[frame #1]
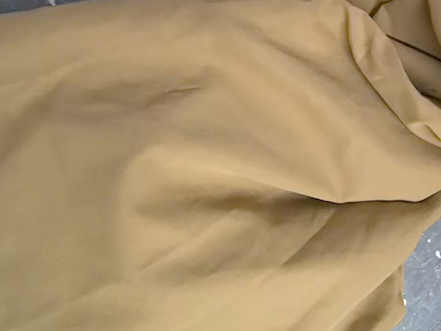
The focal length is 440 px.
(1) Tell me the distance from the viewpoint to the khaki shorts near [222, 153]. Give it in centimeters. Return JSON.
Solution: {"result_cm": 26.8}
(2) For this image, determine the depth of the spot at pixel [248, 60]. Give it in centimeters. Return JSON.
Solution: {"result_cm": 26.8}
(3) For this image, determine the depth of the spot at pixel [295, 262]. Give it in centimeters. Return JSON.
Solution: {"result_cm": 28.6}
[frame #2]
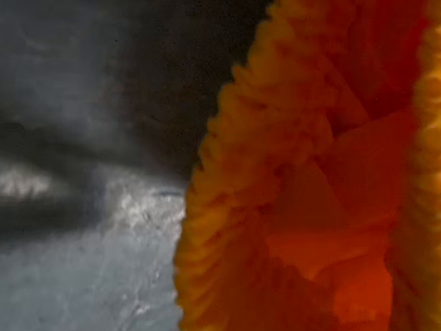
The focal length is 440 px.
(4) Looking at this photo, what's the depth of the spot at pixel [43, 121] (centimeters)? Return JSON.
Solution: {"result_cm": 9.4}
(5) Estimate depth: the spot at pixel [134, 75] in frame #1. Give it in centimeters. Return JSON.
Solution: {"result_cm": 26.7}
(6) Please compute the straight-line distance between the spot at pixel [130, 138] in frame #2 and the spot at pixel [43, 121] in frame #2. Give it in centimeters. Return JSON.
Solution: {"result_cm": 1.8}
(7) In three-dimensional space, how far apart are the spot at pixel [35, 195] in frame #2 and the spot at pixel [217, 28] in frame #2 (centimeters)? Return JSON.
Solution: {"result_cm": 5.1}
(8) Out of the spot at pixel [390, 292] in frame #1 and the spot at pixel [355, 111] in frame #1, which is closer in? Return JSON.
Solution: {"result": "spot at pixel [355, 111] in frame #1"}
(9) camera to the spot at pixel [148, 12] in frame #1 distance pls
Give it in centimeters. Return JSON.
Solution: {"result_cm": 26.5}
